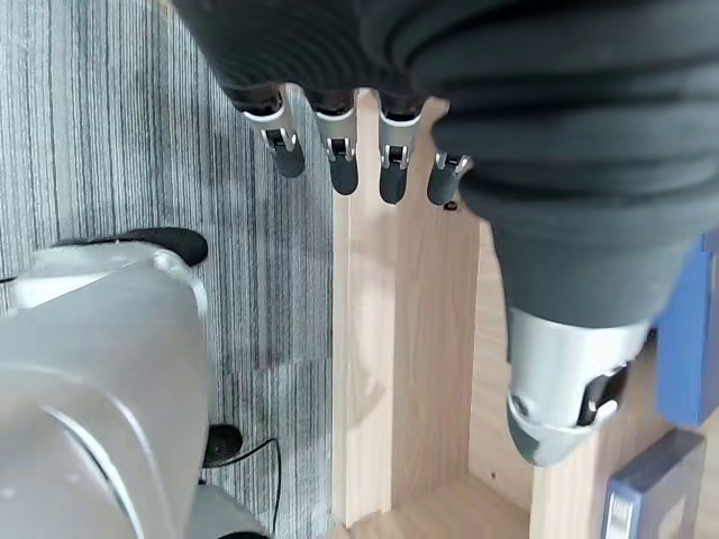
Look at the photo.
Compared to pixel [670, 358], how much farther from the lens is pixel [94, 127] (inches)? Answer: Roughly 5.4 inches farther from the camera.
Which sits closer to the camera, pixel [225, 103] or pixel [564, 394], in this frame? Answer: Pixel [564, 394], I think.
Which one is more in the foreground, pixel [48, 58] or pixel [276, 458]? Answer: Pixel [48, 58] is nearer.
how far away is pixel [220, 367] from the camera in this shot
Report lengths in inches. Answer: Depth: 23.7 inches.
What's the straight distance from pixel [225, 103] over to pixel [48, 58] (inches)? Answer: Just about 8.7 inches.
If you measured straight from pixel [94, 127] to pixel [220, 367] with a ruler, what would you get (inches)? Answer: Estimated: 15.7 inches.
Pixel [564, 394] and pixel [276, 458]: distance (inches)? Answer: About 27.6 inches, straight-line.
